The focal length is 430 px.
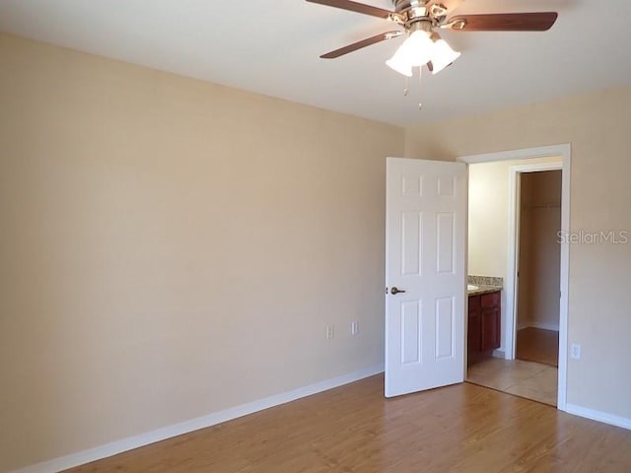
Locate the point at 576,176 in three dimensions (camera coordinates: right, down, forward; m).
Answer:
(2.03, -0.46, 3.35)

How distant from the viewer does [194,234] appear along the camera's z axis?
10.0 feet

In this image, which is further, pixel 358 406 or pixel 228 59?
pixel 358 406

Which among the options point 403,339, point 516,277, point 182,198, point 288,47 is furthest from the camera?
point 516,277

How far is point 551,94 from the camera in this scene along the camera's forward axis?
3.32 metres

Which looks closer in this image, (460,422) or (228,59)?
(228,59)

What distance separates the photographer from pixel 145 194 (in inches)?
111

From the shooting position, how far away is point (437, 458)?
2707mm

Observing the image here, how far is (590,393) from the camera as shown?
10.8 feet

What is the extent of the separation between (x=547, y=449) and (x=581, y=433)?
1.42 ft

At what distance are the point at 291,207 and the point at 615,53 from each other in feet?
7.79

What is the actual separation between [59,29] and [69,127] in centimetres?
53

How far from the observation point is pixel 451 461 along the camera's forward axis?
2.67 meters

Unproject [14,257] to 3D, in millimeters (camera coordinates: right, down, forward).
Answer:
(-1668, 117, 2389)

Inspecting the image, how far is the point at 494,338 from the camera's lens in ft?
15.5

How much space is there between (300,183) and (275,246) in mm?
585

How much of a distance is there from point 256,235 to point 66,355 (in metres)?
1.49

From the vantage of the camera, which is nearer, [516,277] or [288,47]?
[288,47]

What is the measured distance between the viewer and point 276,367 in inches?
139

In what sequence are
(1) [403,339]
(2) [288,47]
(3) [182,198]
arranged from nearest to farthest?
(2) [288,47] < (3) [182,198] < (1) [403,339]

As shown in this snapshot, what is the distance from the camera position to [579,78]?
296 cm

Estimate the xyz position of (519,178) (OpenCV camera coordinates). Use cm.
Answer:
(225, -64, 477)

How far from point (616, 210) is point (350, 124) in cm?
223
